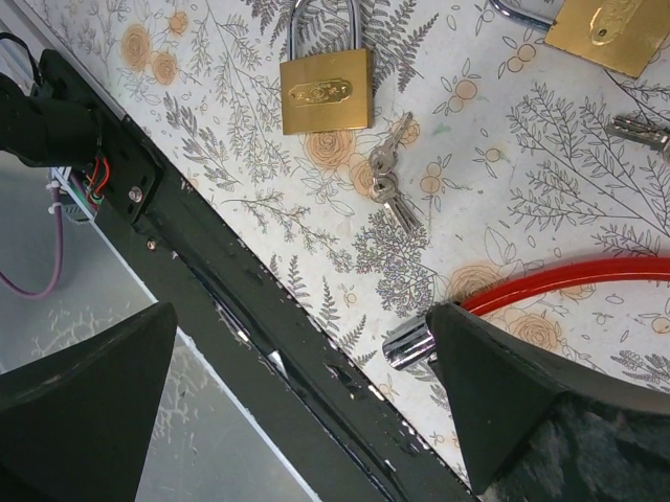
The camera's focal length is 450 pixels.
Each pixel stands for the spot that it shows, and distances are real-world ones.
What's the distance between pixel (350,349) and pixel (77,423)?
27.8 centimeters
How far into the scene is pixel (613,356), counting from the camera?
27.1 centimeters
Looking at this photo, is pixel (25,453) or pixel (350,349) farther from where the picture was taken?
pixel (350,349)
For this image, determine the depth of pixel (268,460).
40.8 centimeters
